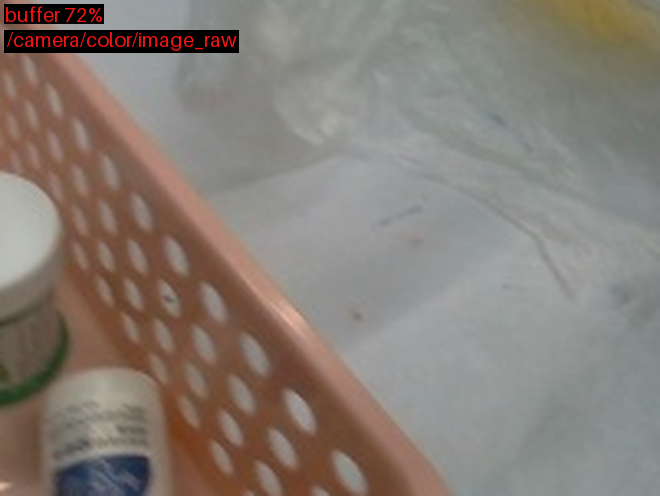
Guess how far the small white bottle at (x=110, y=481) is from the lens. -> In camera coordinates, the small white bottle at (x=110, y=481) has a depth of 15.9 centimeters.
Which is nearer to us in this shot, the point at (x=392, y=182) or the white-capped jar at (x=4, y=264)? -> Checking the point at (x=392, y=182) against the white-capped jar at (x=4, y=264), the one with less depth is the white-capped jar at (x=4, y=264).
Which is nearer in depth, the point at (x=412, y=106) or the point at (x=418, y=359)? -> Of the point at (x=412, y=106) and the point at (x=418, y=359), the one in front from the camera's view is the point at (x=418, y=359).
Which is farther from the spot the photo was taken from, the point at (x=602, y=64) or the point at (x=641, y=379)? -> Of the point at (x=602, y=64) and the point at (x=641, y=379), the more remote from the camera is the point at (x=602, y=64).
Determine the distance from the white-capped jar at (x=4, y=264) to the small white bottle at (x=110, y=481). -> From the white-capped jar at (x=4, y=264) to the small white bottle at (x=110, y=481) it is 5.5 centimeters.
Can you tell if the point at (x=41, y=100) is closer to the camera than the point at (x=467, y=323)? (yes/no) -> Yes
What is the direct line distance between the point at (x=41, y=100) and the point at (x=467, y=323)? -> A straight line from the point at (x=41, y=100) to the point at (x=467, y=323) would be 15.7 centimeters long.
